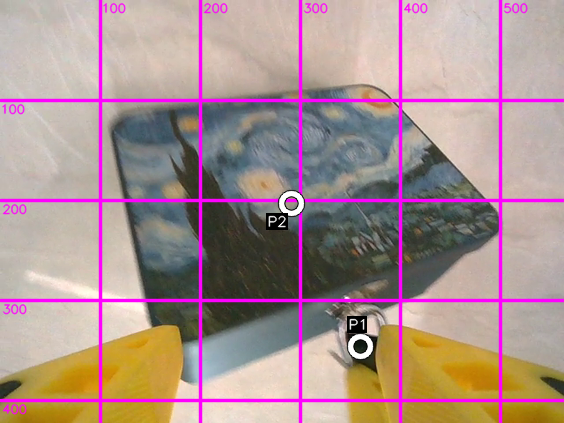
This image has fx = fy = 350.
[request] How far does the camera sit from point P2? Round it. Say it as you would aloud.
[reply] Seventeen centimetres.
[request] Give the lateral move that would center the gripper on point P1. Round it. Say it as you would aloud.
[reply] Four centimetres to the right.
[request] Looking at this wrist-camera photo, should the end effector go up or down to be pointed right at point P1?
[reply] Down.
